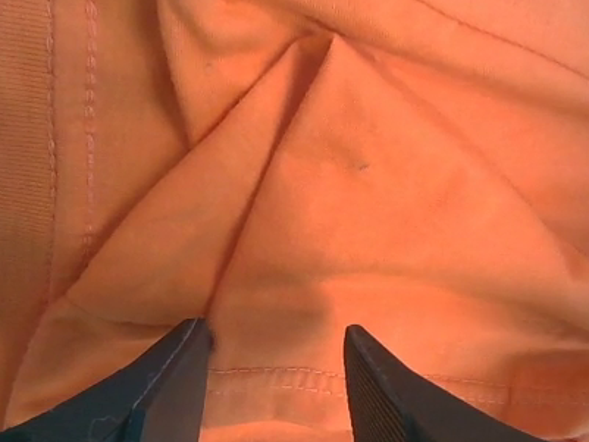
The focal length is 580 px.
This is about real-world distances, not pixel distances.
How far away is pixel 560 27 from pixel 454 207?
52mm

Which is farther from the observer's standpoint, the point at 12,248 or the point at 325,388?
the point at 325,388

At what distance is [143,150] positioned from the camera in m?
0.138

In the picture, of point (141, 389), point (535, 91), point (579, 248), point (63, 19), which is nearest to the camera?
point (141, 389)

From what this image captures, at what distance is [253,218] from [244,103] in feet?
0.089

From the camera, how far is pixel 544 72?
0.498 ft

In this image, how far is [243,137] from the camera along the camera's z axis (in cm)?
13.4

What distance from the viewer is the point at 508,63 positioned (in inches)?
5.84

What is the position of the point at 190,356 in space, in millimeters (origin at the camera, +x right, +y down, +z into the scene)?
(-23, 29, 123)

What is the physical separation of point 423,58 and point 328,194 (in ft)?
0.132

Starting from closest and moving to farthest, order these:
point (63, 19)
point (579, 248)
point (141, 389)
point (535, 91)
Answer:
point (141, 389), point (63, 19), point (535, 91), point (579, 248)

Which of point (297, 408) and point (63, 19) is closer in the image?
point (63, 19)

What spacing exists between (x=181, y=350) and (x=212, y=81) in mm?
60

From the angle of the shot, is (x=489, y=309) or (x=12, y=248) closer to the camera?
(x=12, y=248)

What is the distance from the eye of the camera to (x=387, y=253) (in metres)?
0.150

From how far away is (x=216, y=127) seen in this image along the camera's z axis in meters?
0.134

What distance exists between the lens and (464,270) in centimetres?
15.7

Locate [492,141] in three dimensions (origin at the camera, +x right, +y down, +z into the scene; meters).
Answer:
(0.054, -0.021, 0.160)

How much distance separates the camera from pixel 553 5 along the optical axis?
0.481ft

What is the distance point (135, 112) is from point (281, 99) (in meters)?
0.034

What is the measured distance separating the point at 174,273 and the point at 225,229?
1.7cm

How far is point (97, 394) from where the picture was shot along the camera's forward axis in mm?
92

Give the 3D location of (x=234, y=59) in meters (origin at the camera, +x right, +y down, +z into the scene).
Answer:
(-0.014, -0.036, 0.131)
